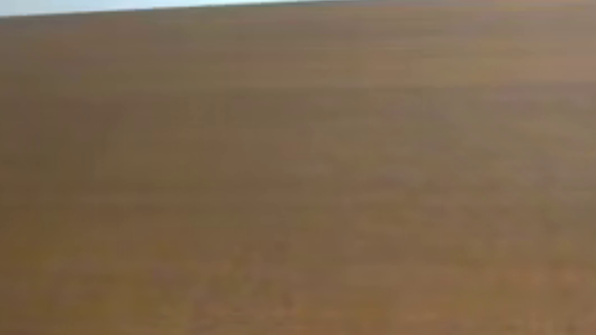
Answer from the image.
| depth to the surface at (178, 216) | 39.7 cm |
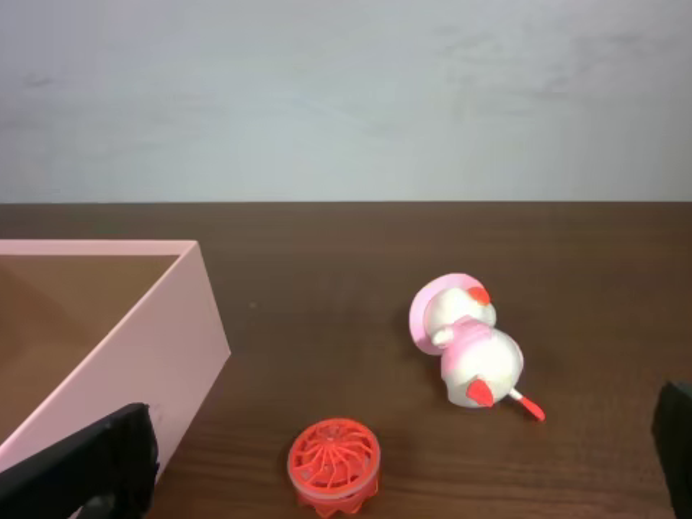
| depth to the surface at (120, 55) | 60.6 cm |
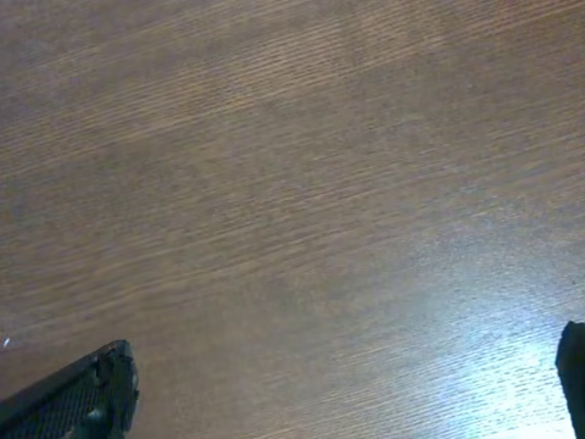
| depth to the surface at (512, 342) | 24.1 cm |
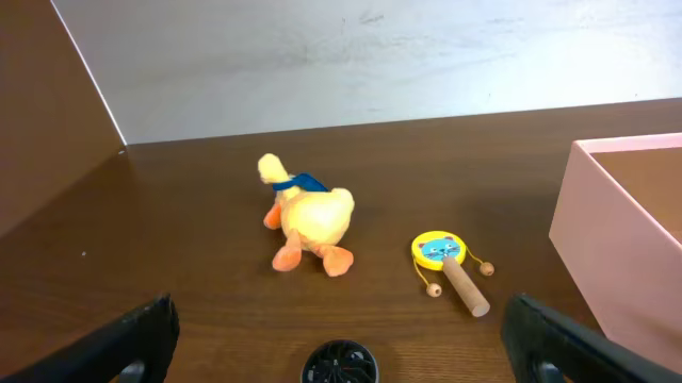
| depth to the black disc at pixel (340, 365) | 23.4 cm |
